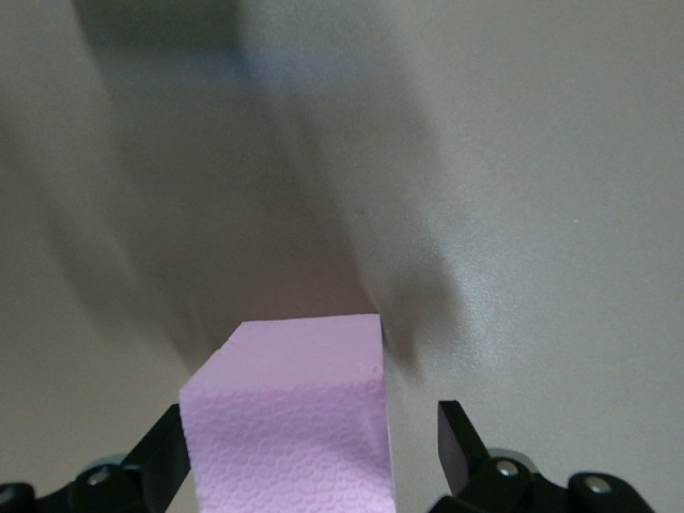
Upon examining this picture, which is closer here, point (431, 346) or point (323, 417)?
point (323, 417)

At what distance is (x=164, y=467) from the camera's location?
0.404 ft

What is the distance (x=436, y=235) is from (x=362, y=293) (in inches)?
1.51

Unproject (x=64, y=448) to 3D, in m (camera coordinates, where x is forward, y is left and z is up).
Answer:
(0.192, 0.131, -0.089)

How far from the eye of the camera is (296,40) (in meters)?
0.156

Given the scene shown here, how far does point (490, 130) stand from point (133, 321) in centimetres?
16.9

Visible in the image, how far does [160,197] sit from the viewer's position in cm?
16.9

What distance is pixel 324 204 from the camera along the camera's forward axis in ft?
0.549

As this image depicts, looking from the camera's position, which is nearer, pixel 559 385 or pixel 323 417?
pixel 323 417

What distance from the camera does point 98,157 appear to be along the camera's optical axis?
16.8cm

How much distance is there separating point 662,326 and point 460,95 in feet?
0.417

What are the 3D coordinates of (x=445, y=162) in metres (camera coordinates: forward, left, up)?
(0.162, -0.040, 0.037)

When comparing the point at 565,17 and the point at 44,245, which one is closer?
the point at 565,17

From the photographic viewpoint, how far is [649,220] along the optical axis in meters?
0.163

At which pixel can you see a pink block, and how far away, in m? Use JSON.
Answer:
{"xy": [294, 417], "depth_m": 0.114}

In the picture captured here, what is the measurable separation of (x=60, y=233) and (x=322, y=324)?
11.8 cm

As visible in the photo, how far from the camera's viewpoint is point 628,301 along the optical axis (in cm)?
16.9

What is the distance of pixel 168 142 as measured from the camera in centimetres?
16.5
